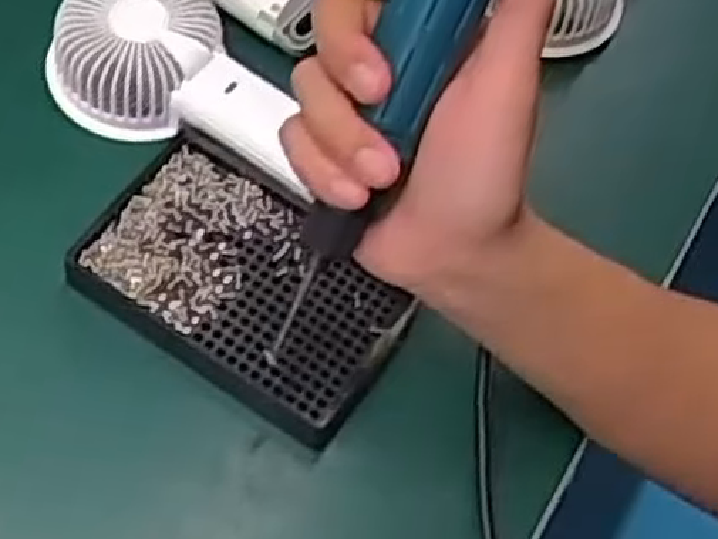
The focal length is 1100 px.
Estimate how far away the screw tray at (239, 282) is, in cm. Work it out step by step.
Endpoints: (115, 199), (378, 379)
True size ~ 14.5 cm
Apparent size = sqrt((378 - 115)**2 + (379 - 199)**2) = 319 px
Depth = focal length * true size / apparent size = 1100 * 14.5 / 319 = 50.0 cm
